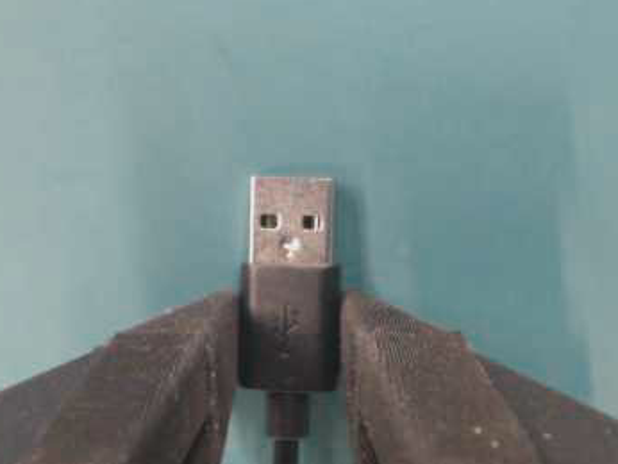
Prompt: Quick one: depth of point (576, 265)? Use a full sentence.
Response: From the lens, point (576, 265) is about 0.147 meters away.

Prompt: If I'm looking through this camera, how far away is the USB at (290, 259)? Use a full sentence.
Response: The range from the camera to the USB at (290, 259) is 0.161 meters.

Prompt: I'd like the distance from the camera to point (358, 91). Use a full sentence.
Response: In this image, the depth of point (358, 91) is roughly 0.145 meters.

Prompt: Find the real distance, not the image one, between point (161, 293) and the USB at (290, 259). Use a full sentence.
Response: A straight line from point (161, 293) to the USB at (290, 259) would be 0.020 meters long.

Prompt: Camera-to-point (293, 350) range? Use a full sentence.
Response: As far as I can tell, point (293, 350) is 0.159 meters from the camera.

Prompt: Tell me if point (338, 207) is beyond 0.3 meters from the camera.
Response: nope

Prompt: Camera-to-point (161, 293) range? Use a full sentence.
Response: Point (161, 293) sits 0.151 meters from the camera.

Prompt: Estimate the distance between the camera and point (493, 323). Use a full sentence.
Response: In camera coordinates, point (493, 323) has a depth of 0.148 meters.

